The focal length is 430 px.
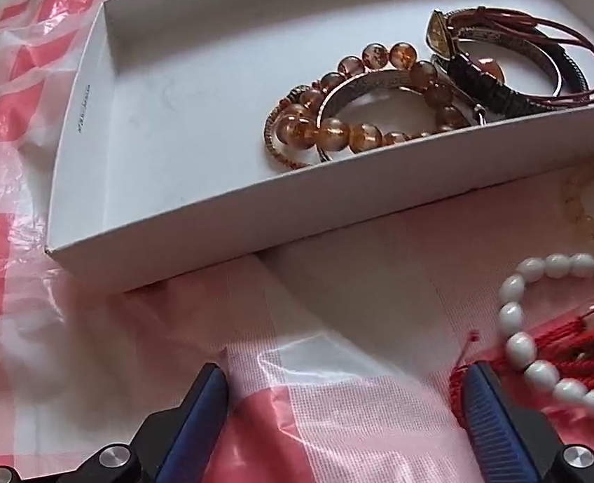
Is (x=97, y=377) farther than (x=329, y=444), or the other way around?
(x=97, y=377)

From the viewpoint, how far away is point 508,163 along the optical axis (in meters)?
0.137

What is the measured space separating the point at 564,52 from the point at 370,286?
0.516 ft

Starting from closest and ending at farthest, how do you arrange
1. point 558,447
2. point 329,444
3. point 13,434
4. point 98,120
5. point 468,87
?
point 558,447 → point 329,444 → point 13,434 → point 468,87 → point 98,120

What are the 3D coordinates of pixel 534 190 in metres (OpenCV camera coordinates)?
(0.087, -0.020, 0.142)

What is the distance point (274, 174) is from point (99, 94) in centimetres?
10.8

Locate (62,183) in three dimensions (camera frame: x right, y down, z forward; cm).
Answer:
(-8.7, -2.2, 14.2)

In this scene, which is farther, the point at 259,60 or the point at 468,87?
the point at 259,60

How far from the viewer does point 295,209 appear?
0.442 ft

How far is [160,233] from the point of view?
0.420ft

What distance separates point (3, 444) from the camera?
0.119 metres

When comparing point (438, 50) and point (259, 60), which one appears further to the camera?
point (259, 60)

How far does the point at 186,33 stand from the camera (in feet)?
0.762

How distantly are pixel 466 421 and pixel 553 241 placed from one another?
71 mm

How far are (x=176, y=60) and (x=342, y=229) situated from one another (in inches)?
5.76

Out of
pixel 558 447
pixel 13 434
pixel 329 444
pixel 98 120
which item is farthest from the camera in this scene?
pixel 98 120

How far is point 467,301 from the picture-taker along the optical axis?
126mm

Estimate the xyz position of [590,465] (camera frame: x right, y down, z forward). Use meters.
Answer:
(0.056, 0.043, 0.061)

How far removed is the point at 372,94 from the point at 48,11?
35.7 cm

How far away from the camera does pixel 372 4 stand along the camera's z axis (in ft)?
0.730

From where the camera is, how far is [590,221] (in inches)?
5.14

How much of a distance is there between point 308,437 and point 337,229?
0.244 feet

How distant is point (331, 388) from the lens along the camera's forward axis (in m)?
0.107
